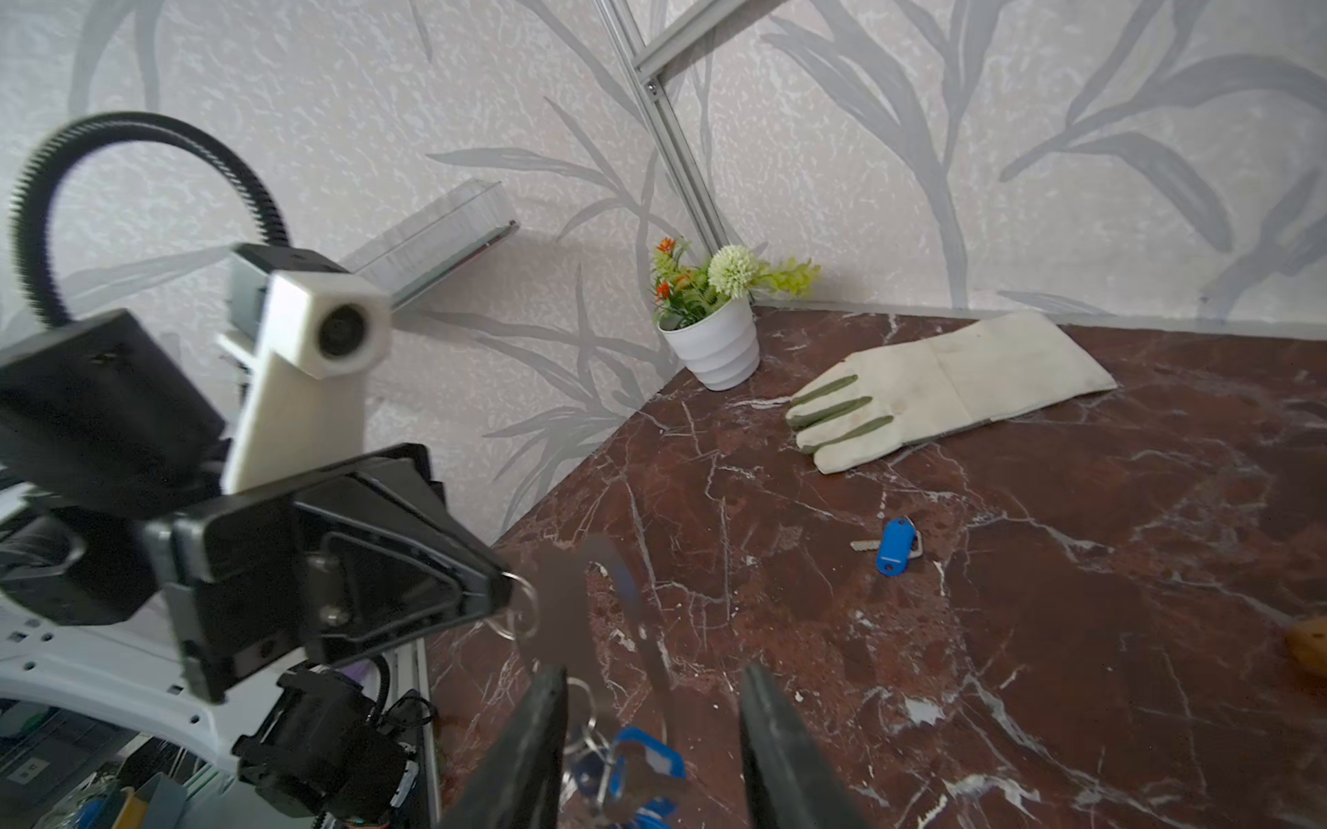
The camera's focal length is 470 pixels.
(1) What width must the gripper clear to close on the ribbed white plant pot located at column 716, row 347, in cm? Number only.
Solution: 10.5
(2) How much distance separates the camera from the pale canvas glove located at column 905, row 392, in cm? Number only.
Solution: 47.0
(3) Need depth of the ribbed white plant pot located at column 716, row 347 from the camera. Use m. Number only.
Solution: 0.628
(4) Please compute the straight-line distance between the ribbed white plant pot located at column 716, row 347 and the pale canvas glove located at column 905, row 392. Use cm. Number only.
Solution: 24.0
